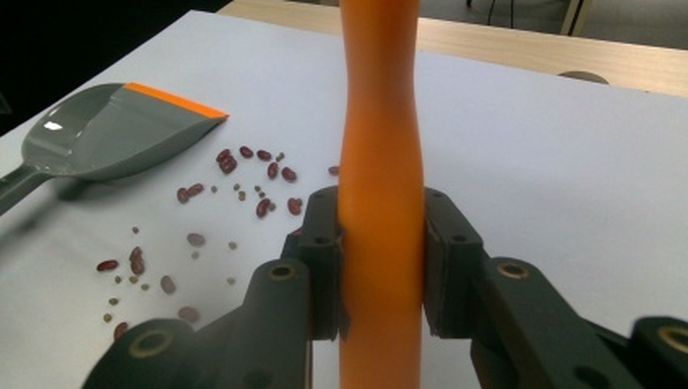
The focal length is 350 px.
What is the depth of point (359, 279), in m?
0.09
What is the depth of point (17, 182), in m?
0.30
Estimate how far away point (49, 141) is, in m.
0.35
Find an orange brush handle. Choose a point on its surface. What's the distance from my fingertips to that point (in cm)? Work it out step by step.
Where the fingertips would meet: at (371, 214), depth: about 11.2 cm
Orange brush handle: at (380, 172), depth: about 8.3 cm
Forward = object depth - fingertip depth = 8.3 - 11.2 = -2.9 cm
Right of the fingertips: about 0.0 cm
Down from the fingertips: about -1.2 cm
Distance = sqrt(forward^2 + right^2 + down^2) = sqrt((-2.9)^2 + 0.0^2 + (-1.2)^2) = 3.1 cm
